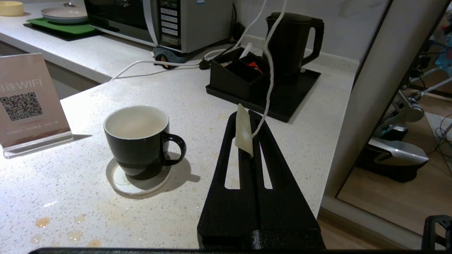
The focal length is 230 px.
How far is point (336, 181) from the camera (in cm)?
111.4
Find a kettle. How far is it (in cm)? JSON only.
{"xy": [291, 46], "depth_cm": 66.6}
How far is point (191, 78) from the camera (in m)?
0.70
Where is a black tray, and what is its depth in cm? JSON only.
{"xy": [299, 84], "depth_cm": 70.8}
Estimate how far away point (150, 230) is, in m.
0.31
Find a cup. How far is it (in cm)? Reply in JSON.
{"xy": [137, 141], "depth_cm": 31.4}
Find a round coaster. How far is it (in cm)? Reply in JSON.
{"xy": [121, 180], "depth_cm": 37.4}
